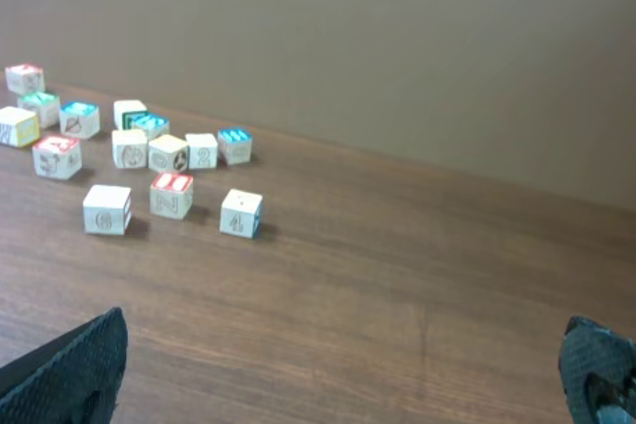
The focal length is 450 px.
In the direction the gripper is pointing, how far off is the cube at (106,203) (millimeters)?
247
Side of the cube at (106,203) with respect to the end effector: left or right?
left
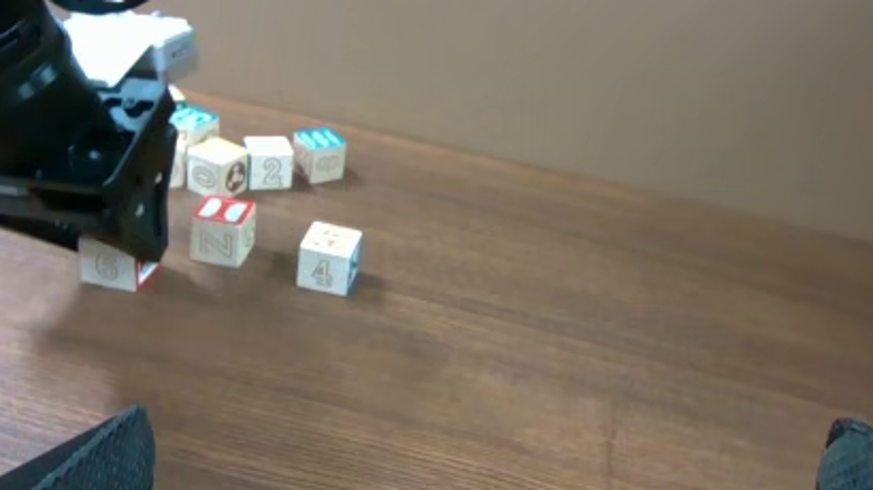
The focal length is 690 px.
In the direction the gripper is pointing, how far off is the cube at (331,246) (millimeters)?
278
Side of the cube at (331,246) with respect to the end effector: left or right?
left
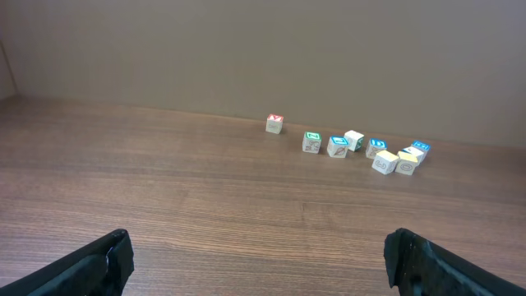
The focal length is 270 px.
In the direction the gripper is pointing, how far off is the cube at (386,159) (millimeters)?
347
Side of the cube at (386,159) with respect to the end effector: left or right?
right
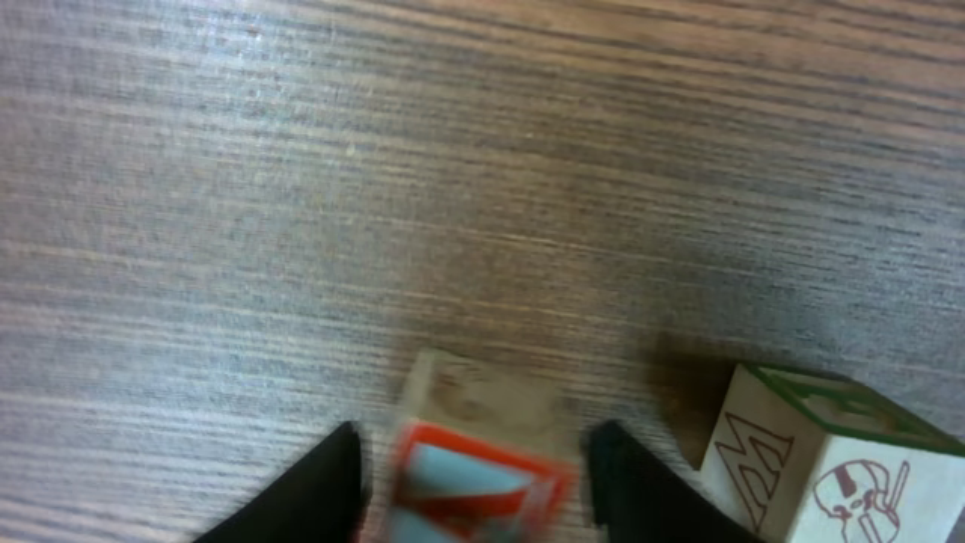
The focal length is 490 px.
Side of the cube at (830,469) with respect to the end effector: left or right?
right
